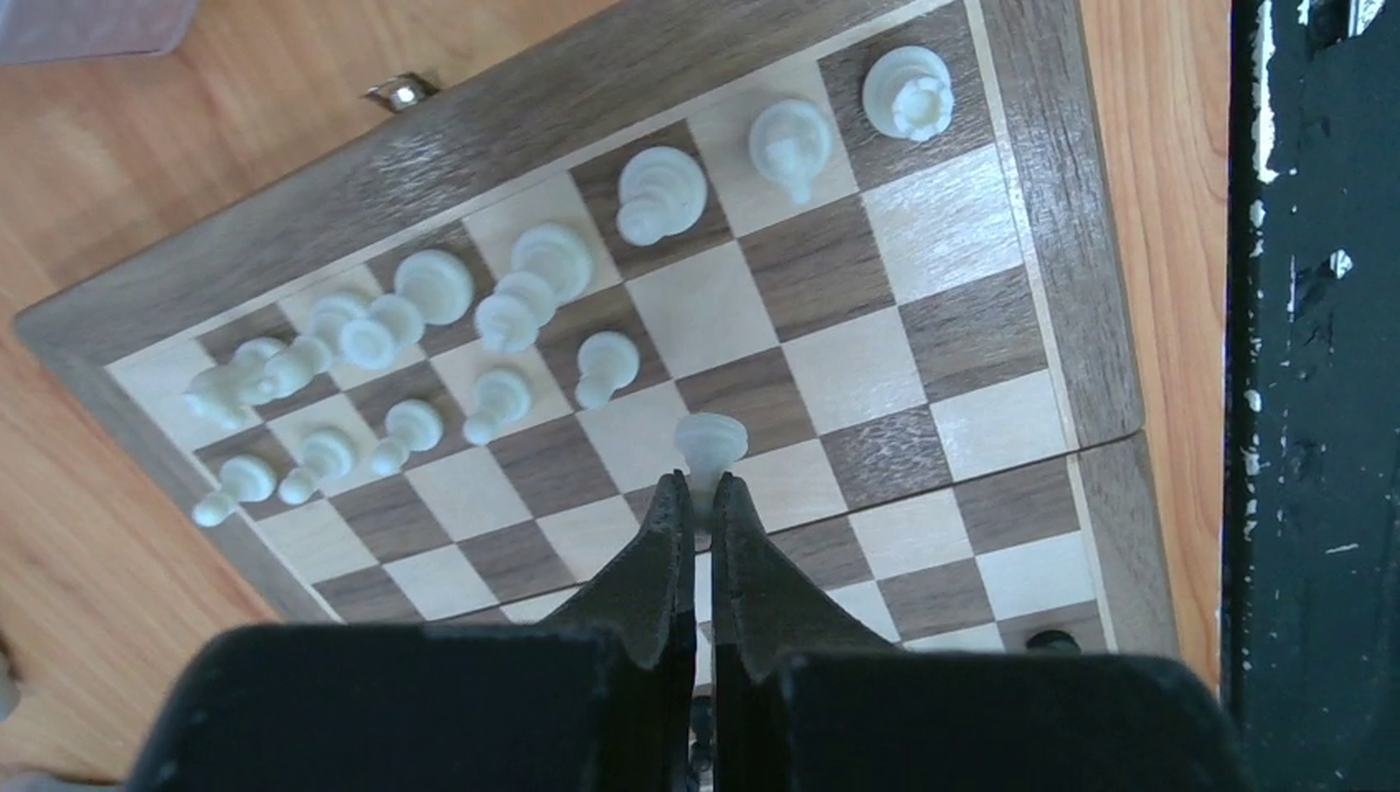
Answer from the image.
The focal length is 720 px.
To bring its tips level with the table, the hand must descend 74 millimetres.
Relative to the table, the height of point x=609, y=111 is 25 millimetres.
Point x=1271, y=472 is 0 millimetres above the table.
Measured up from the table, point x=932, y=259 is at 26 millimetres.
